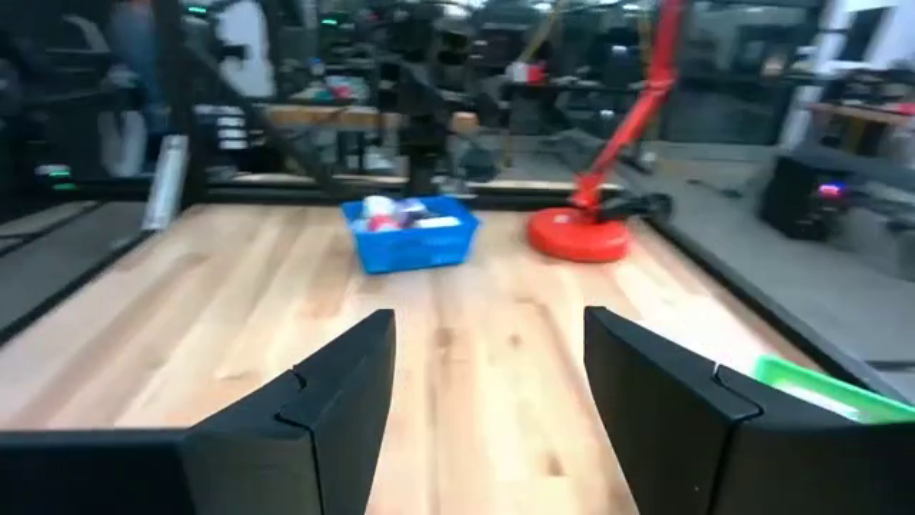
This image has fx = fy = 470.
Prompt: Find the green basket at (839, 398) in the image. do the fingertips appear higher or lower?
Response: Higher.

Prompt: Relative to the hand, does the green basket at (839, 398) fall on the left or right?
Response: Right.

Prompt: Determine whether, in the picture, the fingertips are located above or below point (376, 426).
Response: Above.

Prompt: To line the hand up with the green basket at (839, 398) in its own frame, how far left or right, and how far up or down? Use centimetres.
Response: Right: 25.3 cm, then down: 14.8 cm.

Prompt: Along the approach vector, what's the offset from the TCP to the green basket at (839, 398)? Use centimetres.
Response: 16.5 cm.

